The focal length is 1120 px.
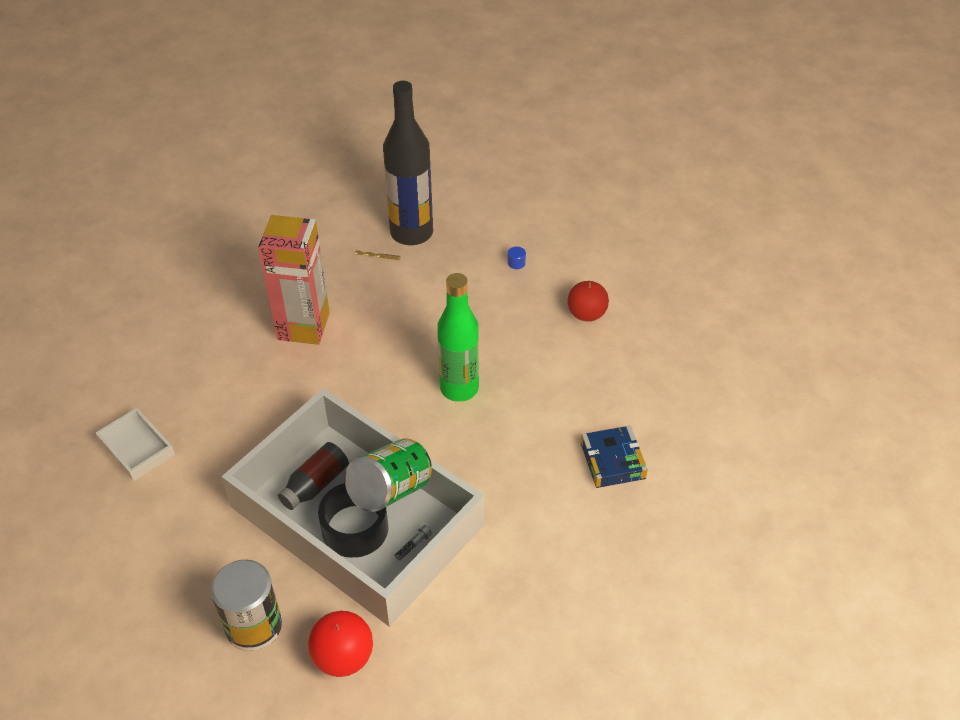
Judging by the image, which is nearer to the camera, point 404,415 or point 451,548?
point 451,548

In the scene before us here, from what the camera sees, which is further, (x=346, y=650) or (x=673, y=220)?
(x=673, y=220)

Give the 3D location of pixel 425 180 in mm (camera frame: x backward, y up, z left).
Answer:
(-1855, 296, 90)

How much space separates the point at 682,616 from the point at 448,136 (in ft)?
3.486

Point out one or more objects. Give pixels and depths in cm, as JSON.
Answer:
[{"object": "bottle", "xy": [313, 475], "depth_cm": 157.2}]

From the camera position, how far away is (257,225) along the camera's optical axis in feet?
6.494

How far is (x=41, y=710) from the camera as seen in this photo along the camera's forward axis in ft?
4.582

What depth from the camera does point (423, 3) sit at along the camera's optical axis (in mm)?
2447

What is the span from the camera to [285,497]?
5.106 feet

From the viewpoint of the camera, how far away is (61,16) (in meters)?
2.415

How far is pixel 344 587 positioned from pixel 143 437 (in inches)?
16.23

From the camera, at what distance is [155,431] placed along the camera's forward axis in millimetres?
1654

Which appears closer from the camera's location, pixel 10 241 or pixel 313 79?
pixel 10 241

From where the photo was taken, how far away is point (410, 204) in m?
1.875

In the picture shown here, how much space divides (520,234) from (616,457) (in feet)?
1.687

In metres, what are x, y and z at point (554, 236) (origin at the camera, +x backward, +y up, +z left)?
(-1.960, 0.215, -0.130)

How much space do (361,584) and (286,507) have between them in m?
0.200

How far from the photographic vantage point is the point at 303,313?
68.60 inches
